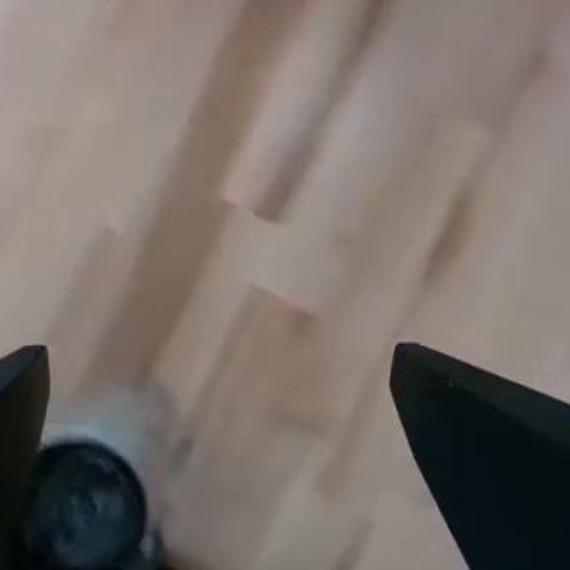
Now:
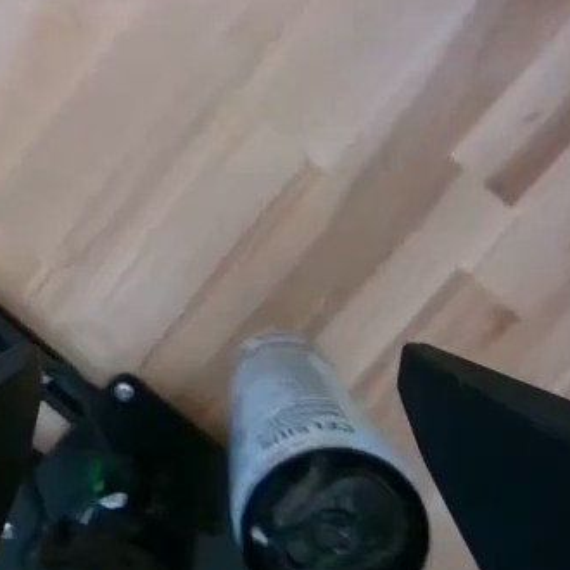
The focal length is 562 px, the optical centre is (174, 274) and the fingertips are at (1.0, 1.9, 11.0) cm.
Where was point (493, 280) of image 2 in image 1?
[281, 289]
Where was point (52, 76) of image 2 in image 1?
out of view
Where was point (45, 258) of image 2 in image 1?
out of view
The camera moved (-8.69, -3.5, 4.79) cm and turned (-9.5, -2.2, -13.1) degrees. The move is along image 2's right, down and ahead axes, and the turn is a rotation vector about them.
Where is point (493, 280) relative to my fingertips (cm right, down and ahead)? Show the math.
Same point in image 1: (281, 289)
Lens distortion: small
Without the rotation = (281, 289) rotated by (9.5, 2.2, 13.1) degrees = (308, 223)
Parallax in x = 308 - 493 = -185 px
Pixels from centre = 308 - 174 = 134 px
Depth = (focal length * move right - pixels from centre * move ahead) / parallax = (562 * (-8.69) - 134 * 4.79) / (-185) = (-4883.78 - 641.86) / (-185) = -5525.64 / (-185) = 29.9 cm
Right of the camera: about 17.2 cm
Down from the camera: about 0.3 cm
Offset = (right, down, depth) - fingertips = (17.2, 0.3, 29.9) - (1.0, 1.9, 11.0) = (16.2, -1.6, 18.9) cm
Between the fingers? no
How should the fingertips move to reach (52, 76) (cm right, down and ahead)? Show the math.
Same point in image 1: out of view, so can't triangulate
Depth: about 30.6 cm
Right of the camera = (x - centre x) * depth / focal length = (52 - 174) * 30.6 / 562 = -6.6 cm
Down from the camera = (y - centre y) * depth / focal length = (76 - 274) * 30.6 / 562 = -10.8 cm
Offset = (right, down, depth) - fingertips = (-6.6, -10.8, 30.6) - (1.0, 1.9, 11.0) = (-7.6, -12.7, 19.6) cm
Between the fingers? no
